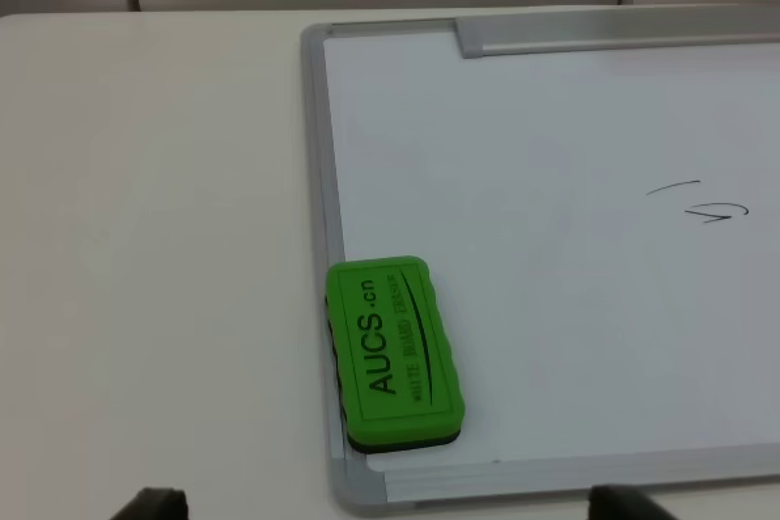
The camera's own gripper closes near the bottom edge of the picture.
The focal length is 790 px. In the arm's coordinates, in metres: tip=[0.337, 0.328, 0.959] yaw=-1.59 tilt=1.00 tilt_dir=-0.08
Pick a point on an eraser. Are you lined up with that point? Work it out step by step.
Eraser: pixel (393, 350)
Going straight down, the gripper lands: below the image
Gap right in the image ≈ 0.031 m
Gap up in the image ≈ 0.165 m
Image right, in the arm's axes = (cos(yaw), sin(yaw)) = (cos(-1.59), sin(-1.59)) = (-0.019, -1.000)
Image up, in the arm's axes = (-sin(yaw), cos(yaw)) = (1.000, -0.019)
Move = gap right × image right + gap up × image up = 0.031 × (-0.019, -1.000) + 0.165 × (1.000, -0.019) = (0.164, -0.034) m
Target = tip + move = (0.337, 0.328) + (0.164, -0.034) = (0.501, 0.294) m
Distance to move = √(0.164² + (-0.034)²) = 0.167 m
Lined up (within 0.02 m)? 0.167 ≥ 0.02, so no
